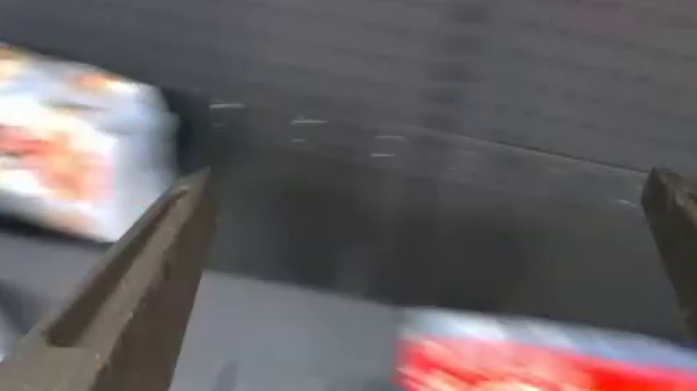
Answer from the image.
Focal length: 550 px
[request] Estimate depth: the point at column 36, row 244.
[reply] Close to 0.418 metres.
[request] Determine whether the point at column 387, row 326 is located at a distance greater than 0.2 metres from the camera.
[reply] yep
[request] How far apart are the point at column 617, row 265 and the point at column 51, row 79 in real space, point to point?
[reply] Roughly 0.469 metres in a straight line.
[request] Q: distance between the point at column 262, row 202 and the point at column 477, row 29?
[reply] I'd say 0.230 metres.
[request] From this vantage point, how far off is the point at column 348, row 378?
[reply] Approximately 0.364 metres.
